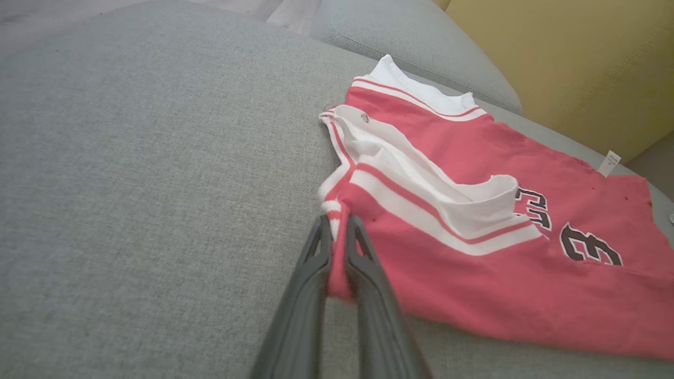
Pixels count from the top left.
> How far off is the mustard-yellow upholstered panel at (568, 62) from pixel (423, 158)?
Around 0.710 m
> How far off is pixel (338, 49) from whoever took this picture?
Around 0.348 m
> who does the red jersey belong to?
Can't tell from the photo.
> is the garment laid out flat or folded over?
It's partly folded over on itself, not laid out fully flat.
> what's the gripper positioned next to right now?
The gripper's fingers are at the near left corner of the red and white garment.
> Which lies at a shorter distance from the camera: pixel (57, 89) or the mustard-yellow upholstered panel at (568, 62)?
Pixel (57, 89)
> I'd like the distance from the camera to pixel (573, 169).
Around 0.297 m
